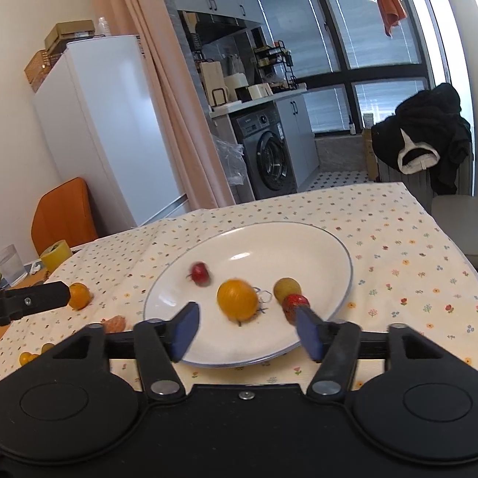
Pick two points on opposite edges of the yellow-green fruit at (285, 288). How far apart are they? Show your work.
Physical size ≈ 2.5 cm
Endpoints: (274, 294), (298, 283)
Size in pixels = √((298 − 274)² + (294 − 283)²) = 26 px
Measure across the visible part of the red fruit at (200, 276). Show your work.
Physical size ≈ 2.8 cm
Endpoints: (194, 262), (204, 285)
Size in pixels = √((204 − 194)² + (285 − 262)²) = 25 px
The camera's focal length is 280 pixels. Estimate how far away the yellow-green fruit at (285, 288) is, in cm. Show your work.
Distance from the camera = focal length × physical size / size in pixels = 280 × 2.5 / 26 = 26.9 cm
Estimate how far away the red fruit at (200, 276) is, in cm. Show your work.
Distance from the camera = focal length × physical size / size in pixels = 280 × 2.8 / 25 = 31.4 cm
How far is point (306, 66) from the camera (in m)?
2.29
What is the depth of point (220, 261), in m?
0.33
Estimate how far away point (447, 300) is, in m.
0.19
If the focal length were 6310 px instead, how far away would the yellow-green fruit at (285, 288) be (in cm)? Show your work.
Distance from the camera = focal length × physical size / size in pixels = 6310 × 2.5 / 26 = 606.7 cm
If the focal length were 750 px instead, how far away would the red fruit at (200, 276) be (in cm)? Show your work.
Distance from the camera = focal length × physical size / size in pixels = 750 × 2.8 / 25 = 84.0 cm
